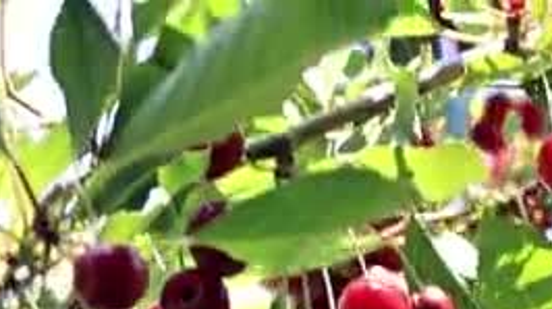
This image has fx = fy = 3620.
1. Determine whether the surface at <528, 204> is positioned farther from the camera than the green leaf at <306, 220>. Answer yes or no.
yes
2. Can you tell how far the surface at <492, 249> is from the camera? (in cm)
The surface at <492, 249> sits about 93.5 cm away.
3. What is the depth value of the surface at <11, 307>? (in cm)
Approximately 84.3 cm.
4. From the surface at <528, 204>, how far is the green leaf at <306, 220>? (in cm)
Just about 21.7 cm.
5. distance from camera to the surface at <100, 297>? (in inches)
I'd estimate 31.3 in.
